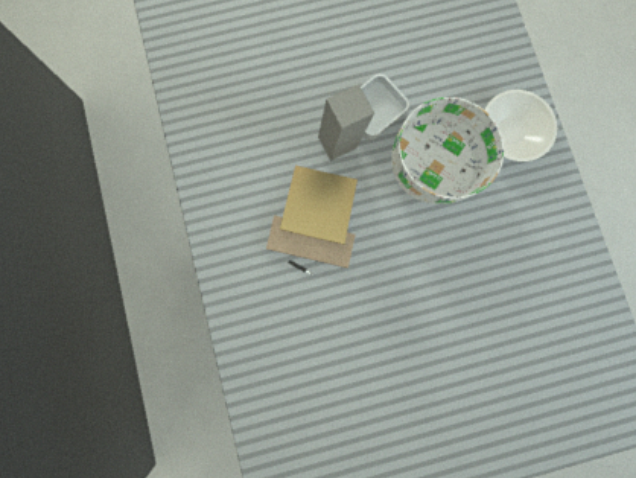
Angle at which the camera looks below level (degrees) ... 83 degrees
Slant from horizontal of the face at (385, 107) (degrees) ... 0 degrees
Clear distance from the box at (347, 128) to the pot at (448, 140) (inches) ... 2.0 in
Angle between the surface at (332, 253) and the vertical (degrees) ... 89 degrees
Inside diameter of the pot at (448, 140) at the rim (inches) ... 6.1 in
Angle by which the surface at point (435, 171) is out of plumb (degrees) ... 90 degrees
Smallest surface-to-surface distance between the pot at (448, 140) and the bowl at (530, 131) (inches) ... 0.4 in
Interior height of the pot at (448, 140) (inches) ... 3.6 in
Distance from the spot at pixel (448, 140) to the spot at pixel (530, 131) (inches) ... 5.5 in
